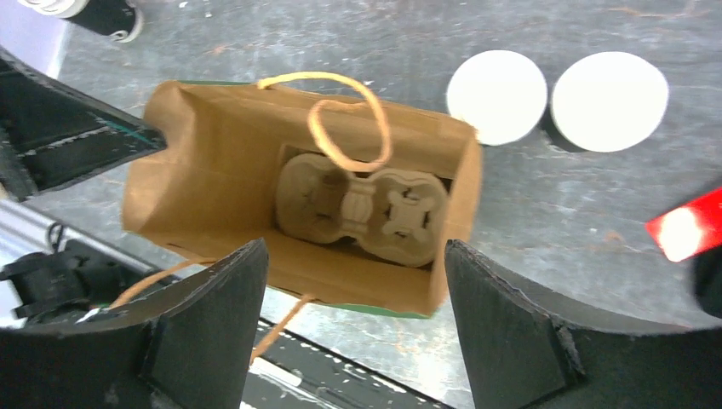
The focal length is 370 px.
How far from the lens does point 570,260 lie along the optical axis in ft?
1.43

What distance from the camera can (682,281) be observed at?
0.41 metres

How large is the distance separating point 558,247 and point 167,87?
434 mm

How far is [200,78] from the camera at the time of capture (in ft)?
1.77

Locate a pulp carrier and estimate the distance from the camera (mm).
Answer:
[361, 205], 409 mm

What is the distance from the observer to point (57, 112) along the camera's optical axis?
20.2cm

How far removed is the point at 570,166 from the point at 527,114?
0.466ft

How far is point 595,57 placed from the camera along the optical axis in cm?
33.2

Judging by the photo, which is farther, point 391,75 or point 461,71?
point 391,75

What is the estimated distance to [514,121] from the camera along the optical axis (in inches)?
13.44

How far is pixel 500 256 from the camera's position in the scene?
1.478 ft

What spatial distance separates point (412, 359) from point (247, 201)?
288 millimetres

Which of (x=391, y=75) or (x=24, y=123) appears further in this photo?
(x=391, y=75)

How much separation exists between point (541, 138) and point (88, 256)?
667 mm

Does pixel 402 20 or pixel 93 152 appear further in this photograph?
pixel 402 20

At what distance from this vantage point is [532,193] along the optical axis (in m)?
0.45

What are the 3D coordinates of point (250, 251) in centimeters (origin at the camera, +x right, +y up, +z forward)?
(-3.7, -1.6, 12.7)

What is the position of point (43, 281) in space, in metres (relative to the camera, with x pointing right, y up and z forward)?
(-0.371, -0.089, 0.429)
